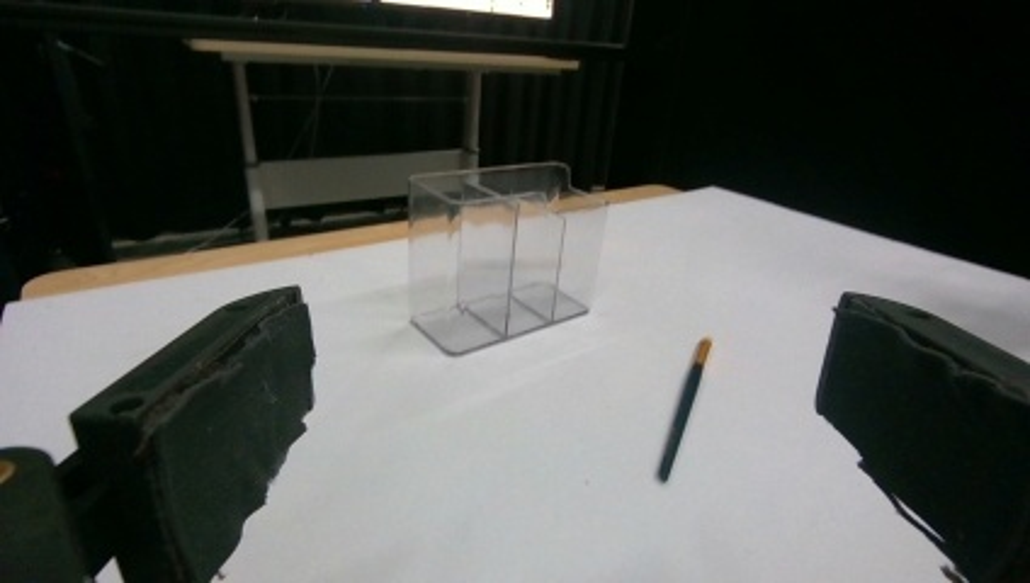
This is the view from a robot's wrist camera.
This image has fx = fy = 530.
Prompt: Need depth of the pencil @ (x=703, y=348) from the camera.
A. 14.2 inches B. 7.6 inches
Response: A. 14.2 inches

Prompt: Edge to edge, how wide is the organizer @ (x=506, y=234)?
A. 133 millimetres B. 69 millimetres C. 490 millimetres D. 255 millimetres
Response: A. 133 millimetres

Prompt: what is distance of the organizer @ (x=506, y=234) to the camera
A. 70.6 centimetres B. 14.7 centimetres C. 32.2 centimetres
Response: C. 32.2 centimetres

